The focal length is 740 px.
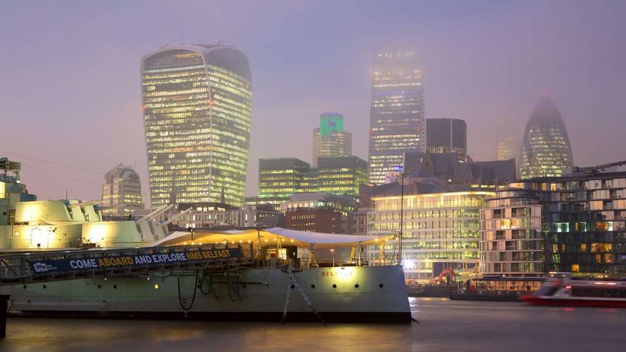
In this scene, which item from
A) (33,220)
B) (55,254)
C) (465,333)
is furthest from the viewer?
(33,220)

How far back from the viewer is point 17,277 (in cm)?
4019

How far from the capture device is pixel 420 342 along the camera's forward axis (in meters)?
44.7

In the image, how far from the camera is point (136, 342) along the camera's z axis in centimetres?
4297

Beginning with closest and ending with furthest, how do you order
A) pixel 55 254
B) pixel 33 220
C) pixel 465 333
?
pixel 55 254
pixel 465 333
pixel 33 220

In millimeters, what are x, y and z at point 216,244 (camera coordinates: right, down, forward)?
(-7060, 4998, 54438)

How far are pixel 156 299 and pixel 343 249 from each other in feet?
64.1

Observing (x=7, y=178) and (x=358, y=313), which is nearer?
(x=358, y=313)

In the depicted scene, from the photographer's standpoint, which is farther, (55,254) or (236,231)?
(236,231)

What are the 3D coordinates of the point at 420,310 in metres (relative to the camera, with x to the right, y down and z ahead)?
(11.51, 14.38, 79.19)

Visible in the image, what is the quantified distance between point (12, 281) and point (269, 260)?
20.1 meters

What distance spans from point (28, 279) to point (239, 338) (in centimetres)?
1255

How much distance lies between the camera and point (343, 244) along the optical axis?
57.7m

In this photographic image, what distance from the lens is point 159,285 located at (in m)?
55.3

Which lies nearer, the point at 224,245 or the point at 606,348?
the point at 606,348

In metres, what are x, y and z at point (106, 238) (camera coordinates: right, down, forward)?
(-16.61, 4.98, 59.59)

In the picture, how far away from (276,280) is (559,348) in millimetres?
19888

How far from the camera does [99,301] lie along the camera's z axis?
5656 centimetres

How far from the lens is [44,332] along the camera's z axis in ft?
158

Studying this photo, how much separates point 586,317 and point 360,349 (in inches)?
1481

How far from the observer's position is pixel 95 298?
56.6m

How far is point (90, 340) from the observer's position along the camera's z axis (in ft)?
144

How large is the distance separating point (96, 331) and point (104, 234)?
12.8 metres
